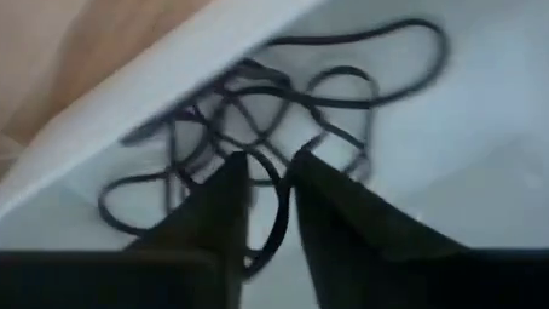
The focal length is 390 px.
TCP lateral offset to the white basket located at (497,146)	right by 104 millimeters
jaw tips to the white basket forward along the approach axis	57 millimeters
